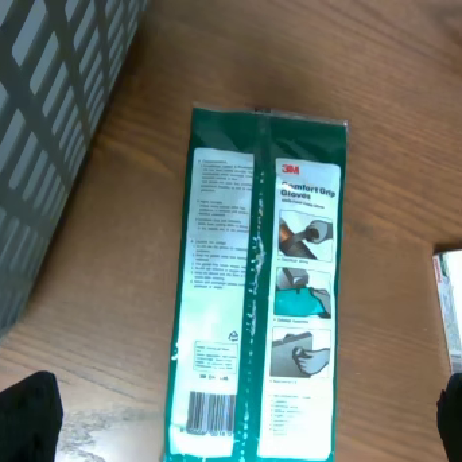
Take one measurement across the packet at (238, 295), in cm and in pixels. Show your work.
True size: about 12.9 cm
Endpoints: (178, 294), (336, 299)
Apparent size = sqrt((336 - 178)^2 + (299 - 294)^2) = 158 px
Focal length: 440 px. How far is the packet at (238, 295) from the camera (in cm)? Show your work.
Distance from the camera = focal length * true size / apparent size = 440 * 12.9 / 158 = 35.9 cm
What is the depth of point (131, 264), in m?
0.352
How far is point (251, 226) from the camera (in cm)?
35.7
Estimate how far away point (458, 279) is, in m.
0.376
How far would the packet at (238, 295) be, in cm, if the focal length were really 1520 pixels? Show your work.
Distance from the camera = focal length * true size / apparent size = 1520 * 12.9 / 158 = 124.1 cm
